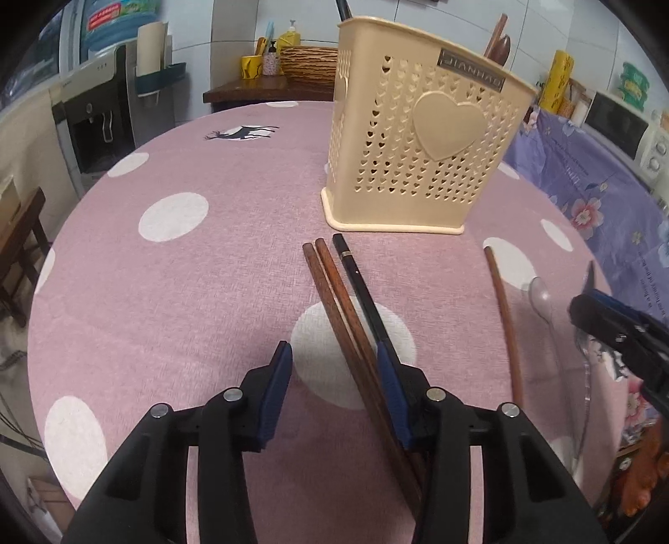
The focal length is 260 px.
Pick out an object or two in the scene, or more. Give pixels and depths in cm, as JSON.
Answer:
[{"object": "holder", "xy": [422, 159], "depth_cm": 15.4}, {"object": "chopsticks", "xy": [341, 301], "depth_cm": 15.2}]

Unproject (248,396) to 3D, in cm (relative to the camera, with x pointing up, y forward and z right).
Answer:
(-4.0, 7.8, -3.0)

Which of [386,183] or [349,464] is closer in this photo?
[349,464]

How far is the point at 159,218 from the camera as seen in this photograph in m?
0.185

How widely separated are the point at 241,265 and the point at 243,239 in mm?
27

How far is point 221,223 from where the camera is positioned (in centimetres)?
18.8

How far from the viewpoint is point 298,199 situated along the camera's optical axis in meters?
0.219

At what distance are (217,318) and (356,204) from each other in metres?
0.123

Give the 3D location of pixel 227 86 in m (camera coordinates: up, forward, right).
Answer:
(0.647, 0.619, -0.359)

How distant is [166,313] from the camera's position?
0.438ft

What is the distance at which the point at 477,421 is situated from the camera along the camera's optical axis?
0.065 m

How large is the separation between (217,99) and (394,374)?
870mm

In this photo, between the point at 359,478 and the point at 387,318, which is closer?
the point at 359,478

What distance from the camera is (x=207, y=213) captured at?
0.194 m

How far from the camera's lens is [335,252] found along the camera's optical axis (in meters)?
0.183

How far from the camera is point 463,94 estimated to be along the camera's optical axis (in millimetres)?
112

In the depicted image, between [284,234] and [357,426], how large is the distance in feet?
0.459

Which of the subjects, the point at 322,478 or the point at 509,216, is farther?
the point at 509,216
